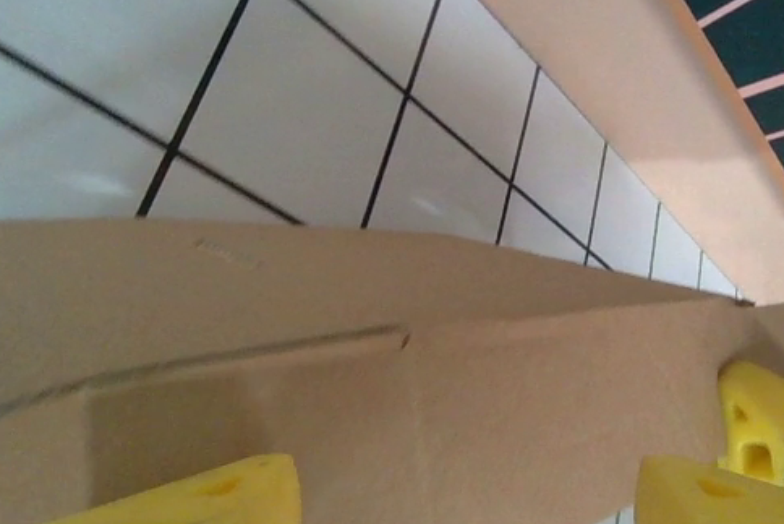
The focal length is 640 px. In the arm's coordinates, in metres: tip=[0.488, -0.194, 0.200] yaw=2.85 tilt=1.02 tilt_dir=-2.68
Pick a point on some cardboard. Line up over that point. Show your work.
Cardboard: at (467, 399)
Going straight down, the gripper lands at: (313, 458)
Error right in the picture ≈ 0.038 m
Error up in the picture ≈ 0.008 m
Picture right, in the arm's axes = (cos(yaw), sin(yaw)) = (cos(2.85), sin(2.85)) = (-0.958, 0.287)
Picture up, in the arm's axes = (-sin(yaw), cos(yaw)) = (-0.287, -0.958)
Move = error right × picture right + error up × picture up = 0.038 × (-0.958, 0.287) + 0.008 × (-0.287, -0.958) = (-0.039, 0.003) m
New position = tip + move = (0.488, -0.194) + (-0.039, 0.003) = (0.449, -0.191) m
Distance to move = √((-0.039)² + 0.003²) = 0.039 m
Lined up before moving (within 0.02 m)? 0.039 ≥ 0.02, so no
